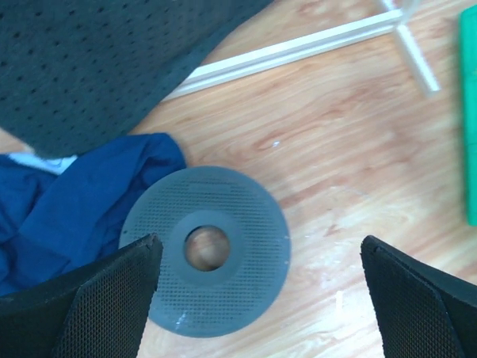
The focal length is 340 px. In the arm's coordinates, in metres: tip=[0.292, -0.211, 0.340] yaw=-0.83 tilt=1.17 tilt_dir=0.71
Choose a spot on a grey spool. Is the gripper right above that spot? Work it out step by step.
Grey spool: at (207, 302)
Spot straight below the gripper: (246, 273)
Gap right in the image ≈ -0.043 m
Gap up in the image ≈ -0.034 m
Image right, in the arm's axes = (cos(yaw), sin(yaw)) = (cos(-0.83), sin(-0.83)) = (0.675, -0.738)
Image up, in the arm's axes = (-sin(yaw), cos(yaw)) = (0.738, 0.675)
Move = gap right · image right + gap up · image up = -0.043 · (0.675, -0.738) + (-0.034) · (0.738, 0.675) = (-0.054, 0.009) m
Target = tip + move = (0.292, -0.211) + (-0.054, 0.009) = (0.238, -0.202) m
Distance to move = √((-0.054)² + 0.009²) = 0.055 m
Lined up (within 0.02 m)? 0.055 ≥ 0.02, so no
